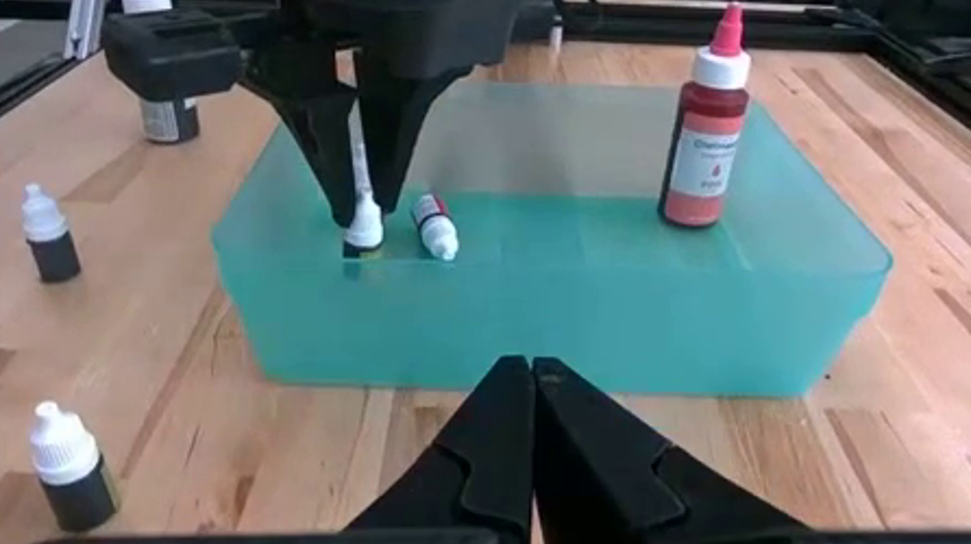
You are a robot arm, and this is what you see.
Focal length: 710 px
left or right for the bottle at (706, 131)
Answer in a sentence. The bottle at (706, 131) lies to the gripper's right.
How far is it from the fingertips to the translucent green tray at (710, 312)? Use m. Answer in a sentence. The gap between the jaw tips and the translucent green tray at (710, 312) is about 0.171 m.
What distance along the pointing axis separates the jaws from the bottle at (706, 131)? Use m. Answer in a sentence. The gripper's remaining advance to be level with the bottle at (706, 131) is 0.272 m.
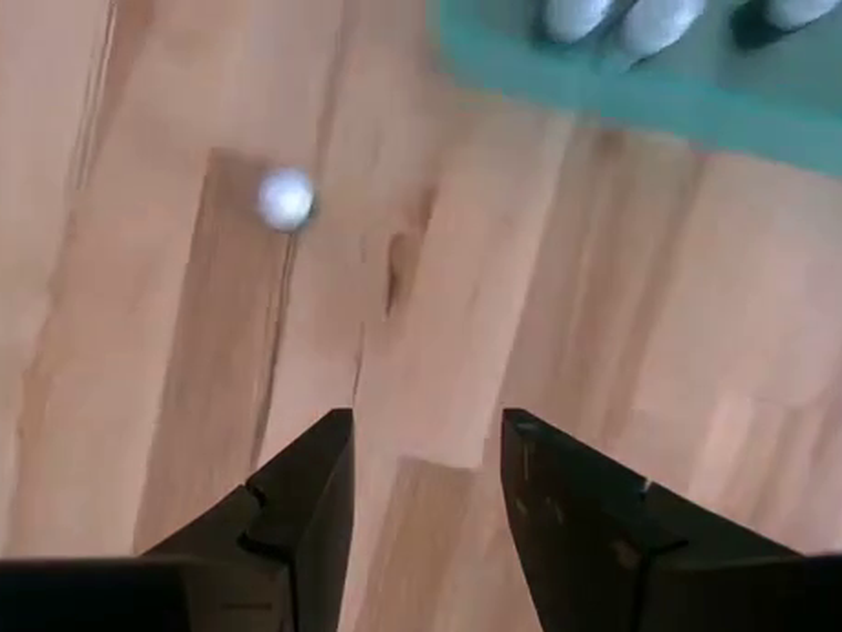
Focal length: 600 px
left or right for the translucent green tray at (811, 103)
Answer in a sentence. The translucent green tray at (811, 103) lies to the gripper's right.
What distance along the pointing axis separates the jaws from the translucent green tray at (811, 103)? Use m. Answer in a sentence. The gripper's remaining advance to be level with the translucent green tray at (811, 103) is 0.146 m.
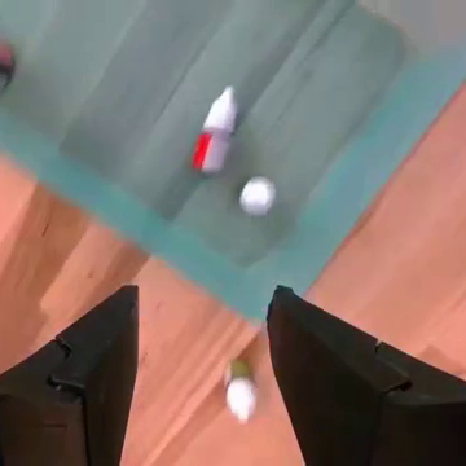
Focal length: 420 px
left or right for the small bottle at (218, 127)
Answer in a sentence. The small bottle at (218, 127) lies to the gripper's right.
What distance along the pointing axis separates the jaws from the small bottle at (218, 127)? Use m. Answer in a sentence. The gripper's remaining advance to be level with the small bottle at (218, 127) is 0.148 m.
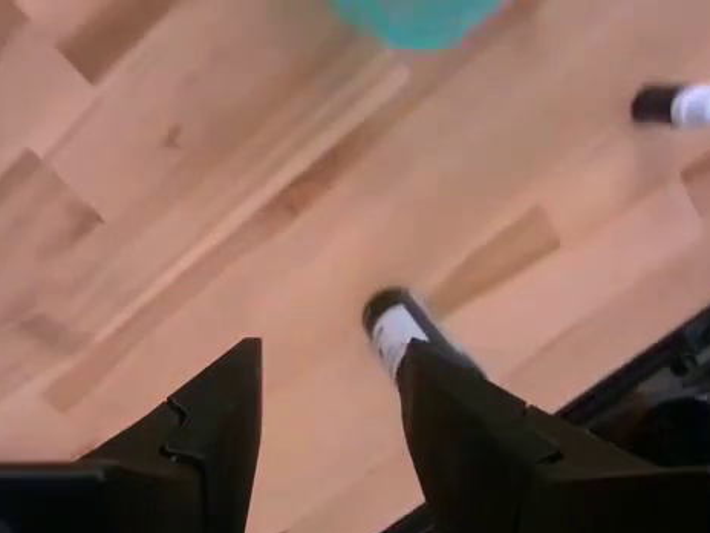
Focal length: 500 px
left or right for the white cap at (707, 106)
Answer in a sentence. The white cap at (707, 106) lies to the gripper's right.
What distance along the pointing axis separates the jaws from the white cap at (707, 106)? Use m. Answer in a sentence. The gripper's remaining advance to be level with the white cap at (707, 106) is 0.123 m.
